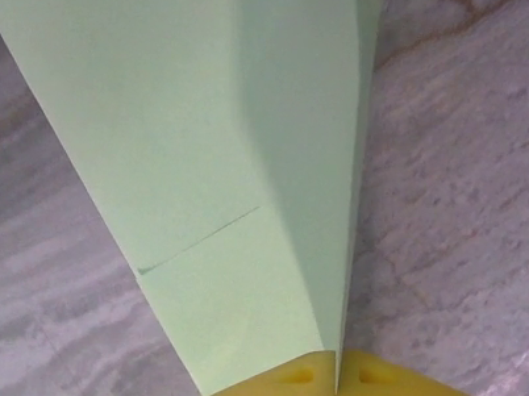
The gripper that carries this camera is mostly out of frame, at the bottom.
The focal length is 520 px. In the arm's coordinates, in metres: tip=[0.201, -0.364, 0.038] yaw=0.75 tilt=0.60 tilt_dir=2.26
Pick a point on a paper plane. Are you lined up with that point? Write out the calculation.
Paper plane: pixel (200, 107)
Spot straight below the gripper: (328, 359)
Gap right in the image ≈ -0.030 m
Gap up in the image ≈ 0.056 m
Image right, in the arm's axes = (cos(yaw), sin(yaw)) = (cos(0.75), sin(0.75)) = (0.732, 0.682)
Image up, in the arm's axes = (-sin(yaw), cos(yaw)) = (-0.682, 0.732)
Move = gap right × image right + gap up × image up = -0.030 × (0.732, 0.682) + 0.056 × (-0.682, 0.732) = (-0.060, 0.021) m
Goal = tip + move = (0.201, -0.364) + (-0.060, 0.021) = (0.141, -0.343) m
Distance to move = √((-0.060)² + 0.021²) = 0.064 m
Lined up (within 0.02 m)? 0.064 ≥ 0.02, so no
